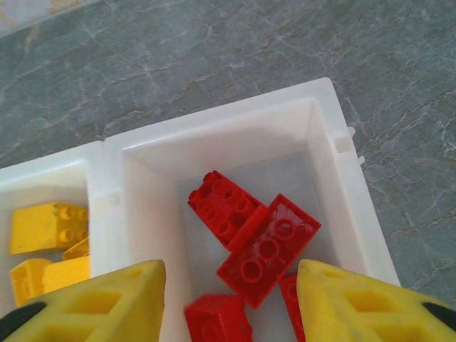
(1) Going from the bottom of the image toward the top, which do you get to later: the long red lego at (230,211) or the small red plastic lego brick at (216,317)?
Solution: the long red lego
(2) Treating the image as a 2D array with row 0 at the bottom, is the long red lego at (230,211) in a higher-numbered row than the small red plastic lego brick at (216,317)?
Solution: yes
